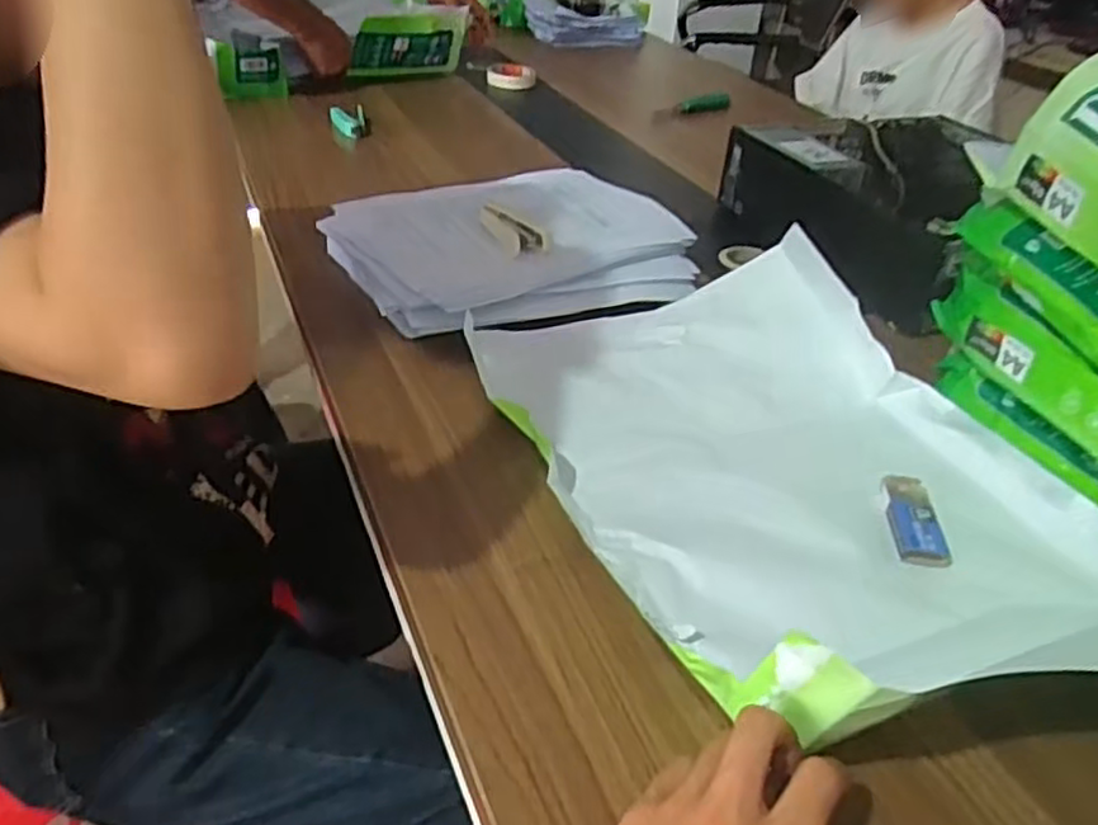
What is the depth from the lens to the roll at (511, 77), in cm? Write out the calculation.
Opposite edges: (486, 73), (536, 80)
True size across the view ≈ 9.6 cm
Size in the image = √((536 − 486)² + (80 − 73)²) = 50 px
Focal length ≈ 830 px
Depth = focal length × true size ÷ size in the image = 830 × 9.6 ÷ 50 = 159.4 cm
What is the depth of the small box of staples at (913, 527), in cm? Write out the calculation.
Opposite edges: (898, 475), (928, 566)
True size across the view ≈ 6.6 cm
Size in the image = √((928 − 898)² + (566 − 475)²) = 96 px
Depth = focal length × true size ÷ size in the image = 830 × 6.6 ÷ 96 = 57.1 cm
